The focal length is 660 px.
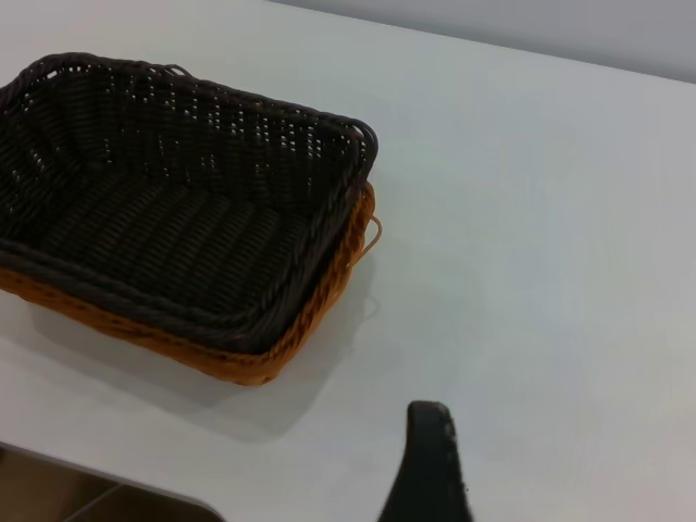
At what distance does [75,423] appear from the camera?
48.9 cm

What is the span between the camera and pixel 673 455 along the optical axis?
47.5 centimetres

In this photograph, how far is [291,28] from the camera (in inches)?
29.58

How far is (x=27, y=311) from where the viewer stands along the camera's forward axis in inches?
21.22

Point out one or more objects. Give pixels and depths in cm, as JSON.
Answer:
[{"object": "black basket", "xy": [164, 208], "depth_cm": 59.1}, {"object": "brown basket", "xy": [273, 352], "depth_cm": 43.1}]

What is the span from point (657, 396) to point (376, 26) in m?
0.490

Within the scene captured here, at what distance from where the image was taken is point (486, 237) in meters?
0.584

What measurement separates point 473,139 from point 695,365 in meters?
0.283

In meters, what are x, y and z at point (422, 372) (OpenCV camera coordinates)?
(0.062, 0.082, 0.510)

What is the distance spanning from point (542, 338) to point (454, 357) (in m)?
0.073

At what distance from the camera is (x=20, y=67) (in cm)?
71.6

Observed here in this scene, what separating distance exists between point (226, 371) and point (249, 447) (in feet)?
0.243

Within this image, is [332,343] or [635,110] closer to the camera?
[332,343]

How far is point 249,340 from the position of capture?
0.406m

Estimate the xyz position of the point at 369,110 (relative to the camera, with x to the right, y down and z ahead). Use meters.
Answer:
(0.027, -0.159, 0.674)

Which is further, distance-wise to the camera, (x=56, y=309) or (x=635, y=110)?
(x=635, y=110)

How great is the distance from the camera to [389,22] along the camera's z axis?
2.634ft

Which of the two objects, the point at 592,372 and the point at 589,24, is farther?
the point at 589,24
